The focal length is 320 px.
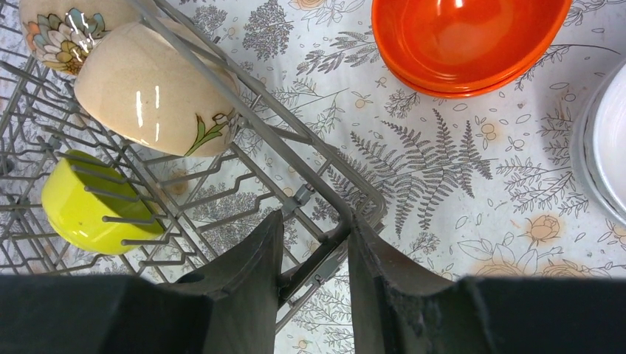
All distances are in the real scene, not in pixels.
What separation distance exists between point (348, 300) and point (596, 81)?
0.253 m

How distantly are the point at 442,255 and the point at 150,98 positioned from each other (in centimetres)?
24.1

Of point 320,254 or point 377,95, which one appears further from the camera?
point 377,95

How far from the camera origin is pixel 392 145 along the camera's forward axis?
0.275 metres

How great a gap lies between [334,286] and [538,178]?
18.7 cm

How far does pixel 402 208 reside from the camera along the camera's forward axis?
10.63 inches

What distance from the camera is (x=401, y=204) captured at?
271mm

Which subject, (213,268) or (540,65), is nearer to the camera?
(213,268)

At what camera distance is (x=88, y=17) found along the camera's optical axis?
0.236 meters

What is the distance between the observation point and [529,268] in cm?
23.4

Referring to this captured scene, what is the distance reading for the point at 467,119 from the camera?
253 mm

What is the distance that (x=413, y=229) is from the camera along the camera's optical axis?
26.6cm

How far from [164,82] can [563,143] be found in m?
0.277

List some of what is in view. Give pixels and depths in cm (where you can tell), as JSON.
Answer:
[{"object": "corner wire", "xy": [319, 189]}, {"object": "white bowl", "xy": [611, 140], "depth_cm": 15.2}, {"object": "beige bowl", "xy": [147, 96], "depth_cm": 19.7}, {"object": "yellow-green bowl", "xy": [81, 206], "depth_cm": 26.5}, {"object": "flower-painted bowl", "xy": [59, 29], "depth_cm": 23.9}]

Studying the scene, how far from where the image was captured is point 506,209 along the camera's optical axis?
240 millimetres

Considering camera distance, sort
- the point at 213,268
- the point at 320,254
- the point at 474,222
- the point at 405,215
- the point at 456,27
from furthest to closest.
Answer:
the point at 405,215
the point at 474,222
the point at 456,27
the point at 320,254
the point at 213,268

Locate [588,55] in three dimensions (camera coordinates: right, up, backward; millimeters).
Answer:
(193, 88, -223)

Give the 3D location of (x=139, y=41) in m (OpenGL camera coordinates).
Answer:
(-0.112, 0.088, -0.200)
